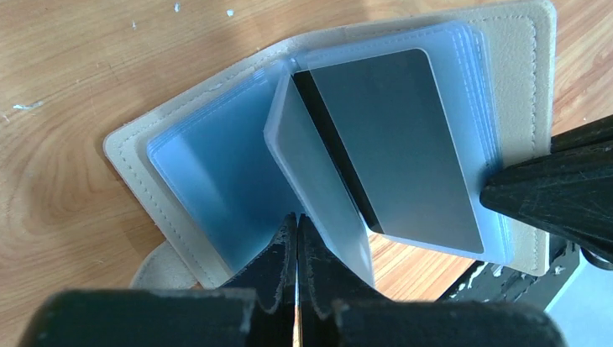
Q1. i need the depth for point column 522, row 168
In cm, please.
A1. 10.7cm

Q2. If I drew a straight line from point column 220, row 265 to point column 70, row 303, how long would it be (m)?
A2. 0.108m

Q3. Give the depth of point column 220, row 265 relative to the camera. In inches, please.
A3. 5.5in

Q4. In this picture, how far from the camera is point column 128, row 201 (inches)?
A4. 4.7in

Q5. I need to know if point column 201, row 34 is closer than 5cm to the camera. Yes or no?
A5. No

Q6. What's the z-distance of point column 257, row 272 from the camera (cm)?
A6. 8.7cm

